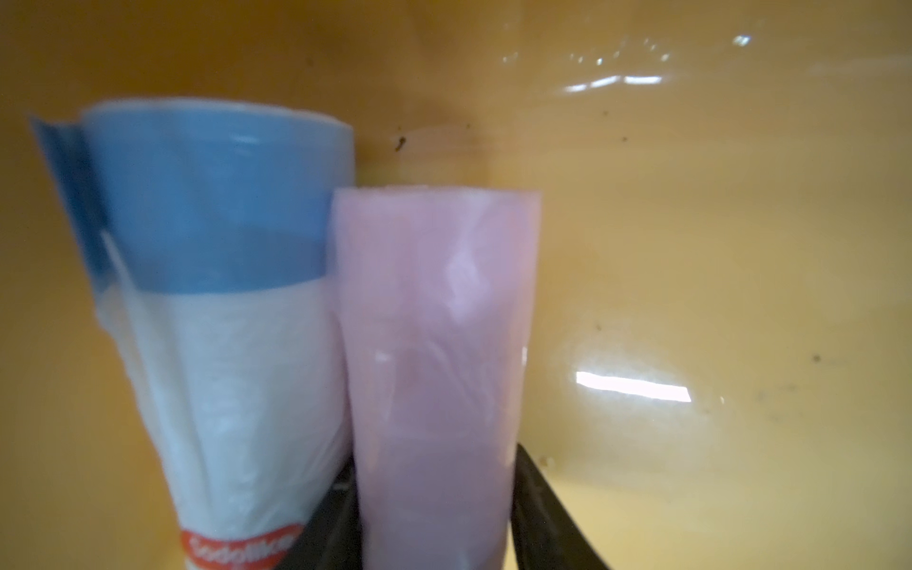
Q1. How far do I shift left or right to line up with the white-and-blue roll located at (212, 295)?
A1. Left 40 millimeters.

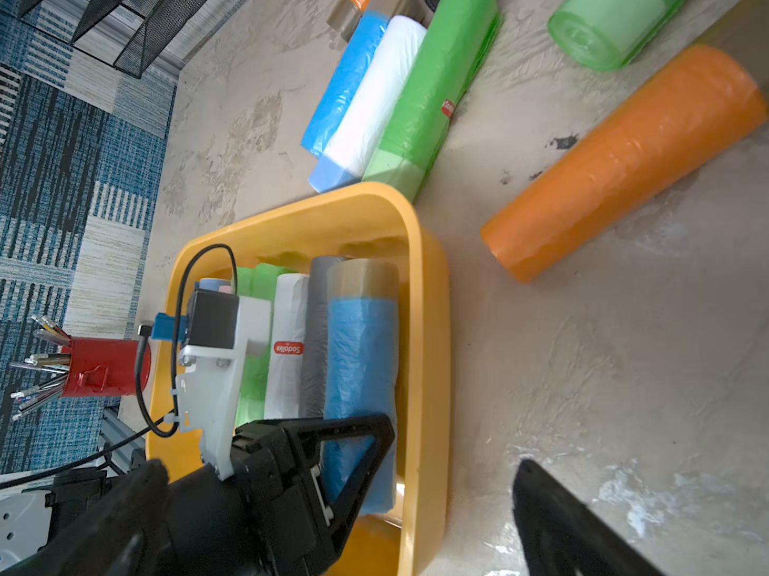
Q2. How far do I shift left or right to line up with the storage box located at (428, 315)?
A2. Right 50 millimeters.

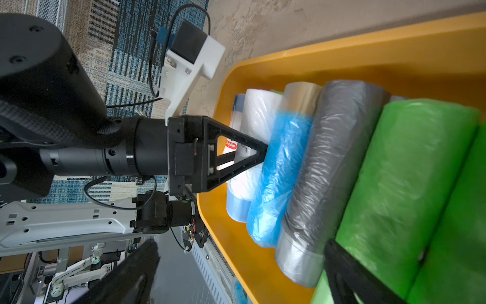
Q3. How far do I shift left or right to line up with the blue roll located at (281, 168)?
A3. Right 39 millimeters.

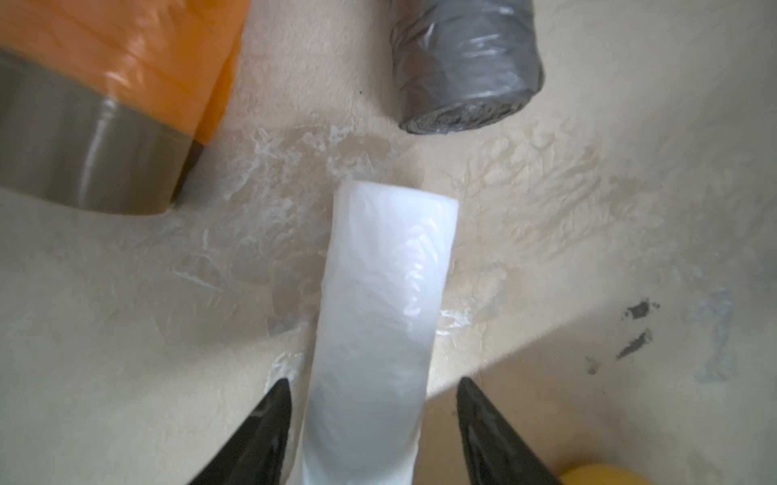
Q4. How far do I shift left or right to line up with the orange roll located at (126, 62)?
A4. Left 63 millimeters.

